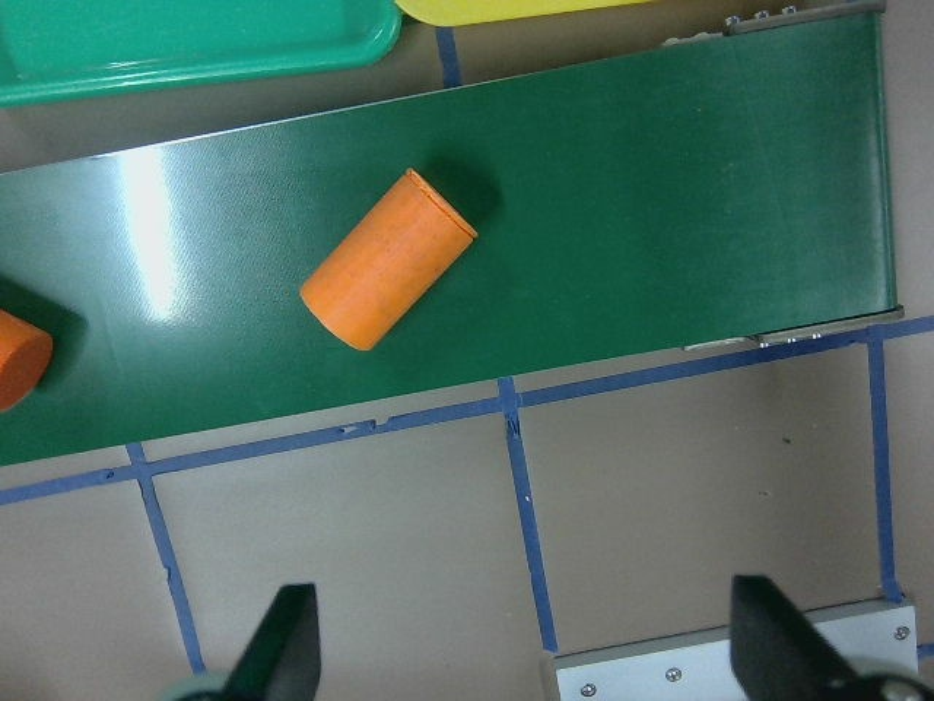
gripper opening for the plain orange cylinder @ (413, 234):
5 cm.
